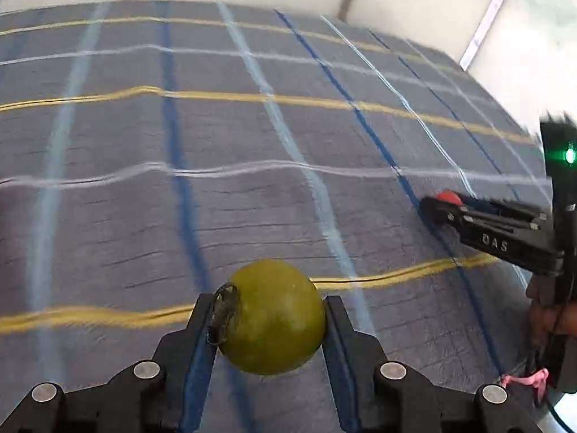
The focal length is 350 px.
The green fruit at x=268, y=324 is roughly 0.04 m across.
